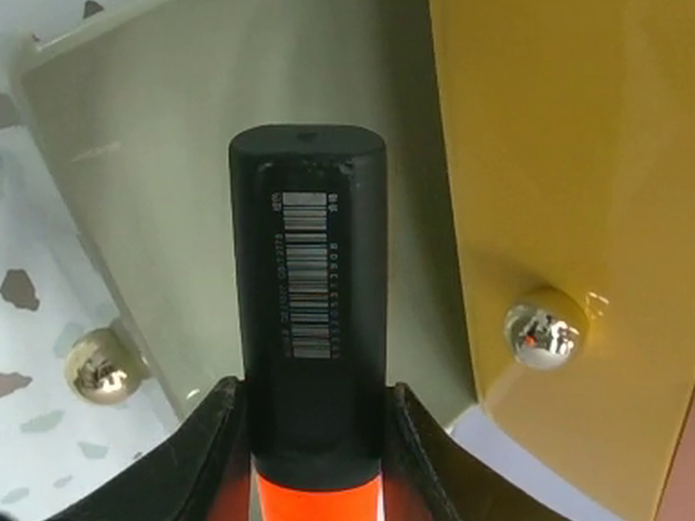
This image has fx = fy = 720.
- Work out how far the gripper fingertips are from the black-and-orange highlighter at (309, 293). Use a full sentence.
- The distance separating the black-and-orange highlighter at (309, 293) from the fingertips is 1.4 inches.
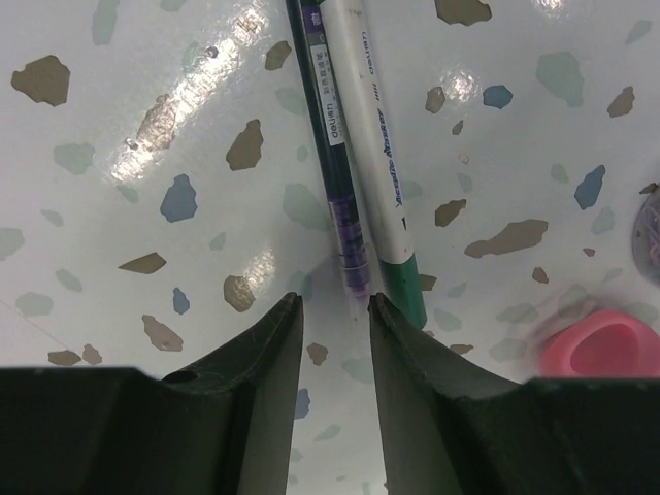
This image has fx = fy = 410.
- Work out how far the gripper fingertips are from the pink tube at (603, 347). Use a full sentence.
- The distance separating the pink tube at (603, 347) from the fingertips is 3.8 inches.
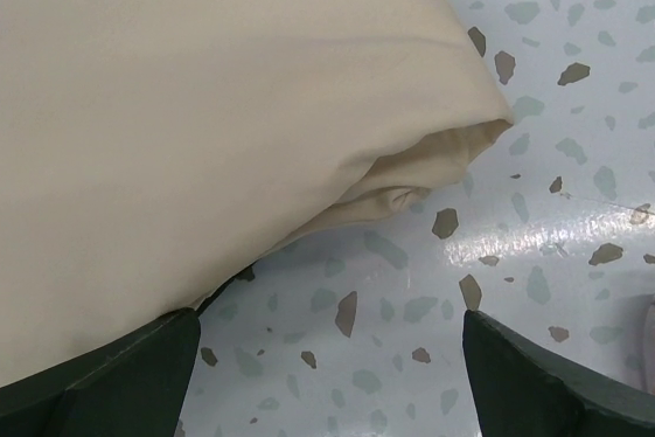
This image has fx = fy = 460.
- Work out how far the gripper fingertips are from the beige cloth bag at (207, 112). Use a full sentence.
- The distance separating the beige cloth bag at (207, 112) from the fingertips is 3.0 inches.
